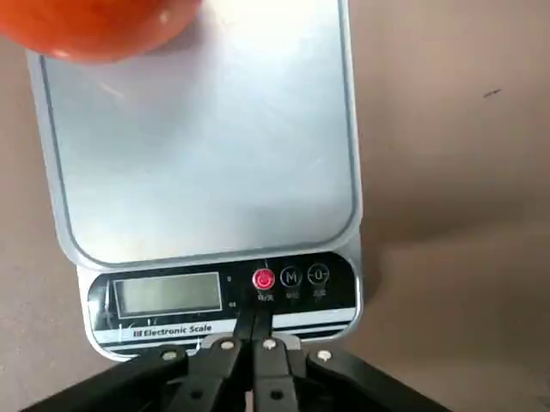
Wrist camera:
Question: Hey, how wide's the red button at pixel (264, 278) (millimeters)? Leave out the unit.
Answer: 11

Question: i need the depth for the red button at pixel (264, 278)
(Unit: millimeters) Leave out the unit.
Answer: 177

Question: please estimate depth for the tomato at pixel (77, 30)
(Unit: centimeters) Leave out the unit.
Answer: 9.9

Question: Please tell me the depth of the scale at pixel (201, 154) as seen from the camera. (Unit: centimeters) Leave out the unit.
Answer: 15.5

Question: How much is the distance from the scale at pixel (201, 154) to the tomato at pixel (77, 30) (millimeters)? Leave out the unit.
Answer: 67

